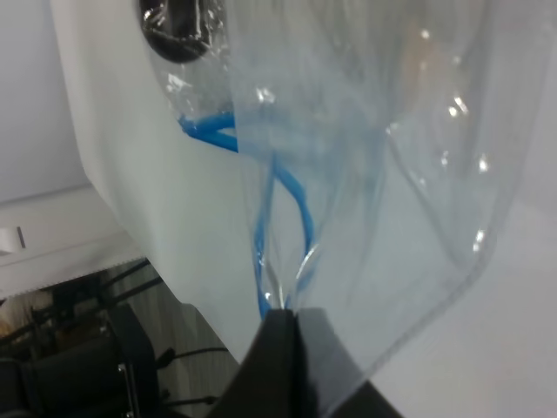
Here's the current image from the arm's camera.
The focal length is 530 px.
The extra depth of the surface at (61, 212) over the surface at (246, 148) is 1.12 m.
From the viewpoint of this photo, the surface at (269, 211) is 0.33 m away.
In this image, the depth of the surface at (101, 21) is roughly 0.52 m.
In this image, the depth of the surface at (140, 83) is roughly 0.47 m.
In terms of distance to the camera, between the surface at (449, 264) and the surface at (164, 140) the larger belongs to the surface at (164, 140).
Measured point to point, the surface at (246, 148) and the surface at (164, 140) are 0.16 m apart.
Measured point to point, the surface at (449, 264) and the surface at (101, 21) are 0.44 m apart.
